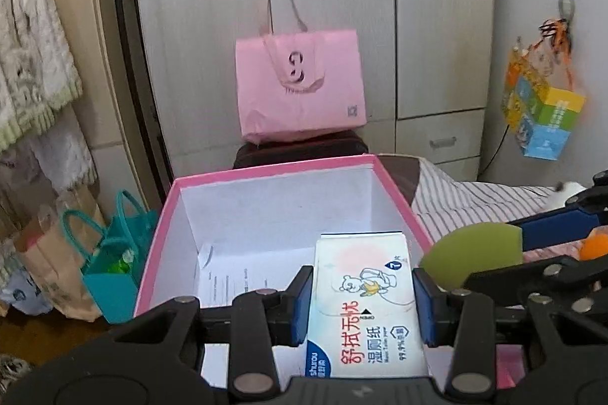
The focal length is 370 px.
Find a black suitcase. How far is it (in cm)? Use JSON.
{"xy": [343, 143], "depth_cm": 96.1}
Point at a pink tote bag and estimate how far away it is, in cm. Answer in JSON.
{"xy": [299, 84], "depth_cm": 88.8}
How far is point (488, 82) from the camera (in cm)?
119.3
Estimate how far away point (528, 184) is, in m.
1.093
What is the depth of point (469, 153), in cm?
132.5
